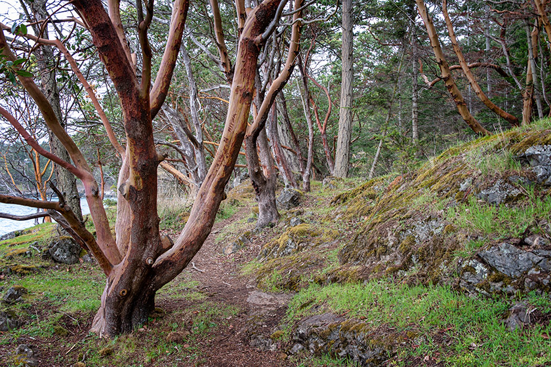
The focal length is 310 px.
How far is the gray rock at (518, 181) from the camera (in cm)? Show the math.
Edges: (508, 179), (531, 181)
True span ≈ 23.5 cm
Span in pixels = √((531 − 508)² + (181 − 179)²) = 23 px
Distance from the camera = focal length × true span ÷ span in pixels = 310 × 23.5 ÷ 23 = 316.7 cm
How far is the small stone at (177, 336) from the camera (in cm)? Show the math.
Edges: (166, 336), (188, 334)
True span ≈ 24.5 cm
Span in pixels = √((188 − 166)² + (336 − 334)²) = 22 px
Distance from the camera = focal length × true span ÷ span in pixels = 310 × 24.5 ÷ 22 = 345.2 cm
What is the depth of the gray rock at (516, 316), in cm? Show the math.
Edges: (505, 324), (529, 308)
True span ≈ 20.4 cm
Span in pixels = √((529 − 505)² + (324 − 308)²) = 29 px
Distance from the camera = focal length × true span ÷ span in pixels = 310 × 20.4 ÷ 29 = 218.1 cm
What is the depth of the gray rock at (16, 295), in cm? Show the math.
Edges: (2, 301), (23, 287)
True span ≈ 32.9 cm
Span in pixels = √((23 − 2)² + (301 − 287)²) = 25 px
Distance from the camera = focal length × true span ÷ span in pixels = 310 × 32.9 ÷ 25 = 408.0 cm
